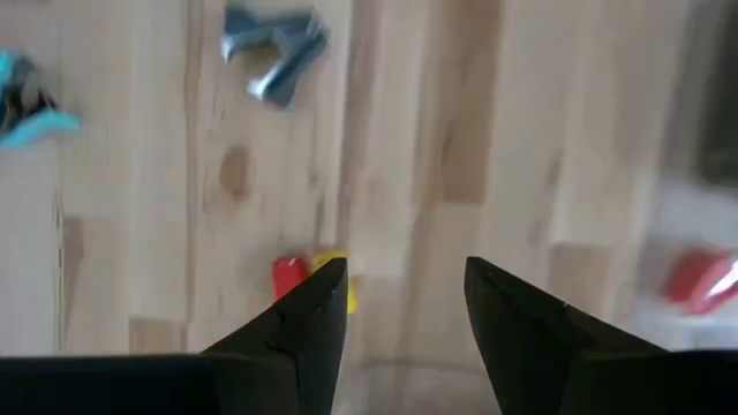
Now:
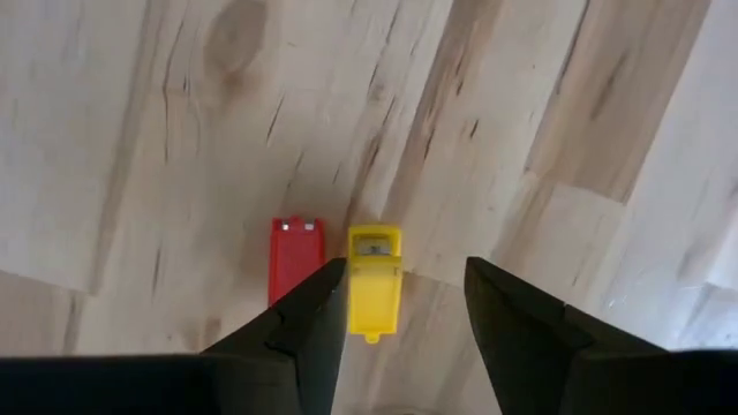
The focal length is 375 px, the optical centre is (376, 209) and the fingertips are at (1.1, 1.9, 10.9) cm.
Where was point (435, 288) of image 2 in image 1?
[377, 282]
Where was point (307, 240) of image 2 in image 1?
[291, 269]
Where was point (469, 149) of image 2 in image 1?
[375, 197]
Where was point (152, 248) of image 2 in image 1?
[215, 289]
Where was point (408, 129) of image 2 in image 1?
[336, 194]
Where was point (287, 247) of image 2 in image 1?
[282, 275]
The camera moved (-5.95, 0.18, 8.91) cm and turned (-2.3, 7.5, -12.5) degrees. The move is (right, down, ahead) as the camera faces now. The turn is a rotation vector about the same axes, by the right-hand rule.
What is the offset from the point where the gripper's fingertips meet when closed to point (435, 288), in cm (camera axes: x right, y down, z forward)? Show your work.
Match in image 1: (377, 282)
Lens distortion: small
With the camera's turn undone = (377, 282) rotated by (2.3, -7.5, 12.5) degrees = (314, 260)
Disparity in x = 314 − 435 = -121 px
Pixels from centre = 314 − 376 = -62 px
Depth = (focal length × move right − pixels from centre × move ahead) / disparity = (375 × (-5.95) − (-62) × 8.91) / (-121) = (-2231.25 − (-552.42)) / (-121) = -1678.83 / (-121) = 13.9 cm
Right of the camera = (x − centre x) × depth / focal length = (435 − 376) × 13.9 / 375 = 2.2 cm
Down from the camera = (y − centre y) × depth / focal length = (288 − 209) × 13.9 / 375 = 2.9 cm
From the fingertips = (right, down, depth) − fingertips = (2.2, 2.9, 13.9) − (1.1, 1.9, 10.9) = (1.1, 1.0, 3.0) cm
Is that point where the fingertips would close? no
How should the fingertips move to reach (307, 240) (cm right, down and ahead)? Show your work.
Match in image 1: (291, 269)
Lens distortion: small
With the camera's turn undone = (291, 269) rotated by (2.3, -7.5, 12.5) degrees = (228, 230)
Disparity in x = 228 − 307 = -79 px
Pixels from centre = 228 − 376 = -148 px
Depth = (focal length × move right − pixels from centre × move ahead) / disparity = (375 × (-5.95) − (-148) × 8.91) / (-79) = (-2231.25 − (-1318.68)) / (-79) = -912.57 / (-79) = 11.6 cm
Right of the camera = (x − centre x) × depth / focal length = (307 − 376) × 11.6 / 375 = -2.1 cm
Down from the camera = (y − centre y) × depth / focal length = (240 − 209) × 11.6 / 375 = 1.0 cm
From the fingertips = (right, down, depth) − fingertips = (-2.1, 1.0, 11.6) − (1.1, 1.9, 10.9) = (-3.2, -0.9, 0.7) cm
Is that point where the fingertips would close? maybe
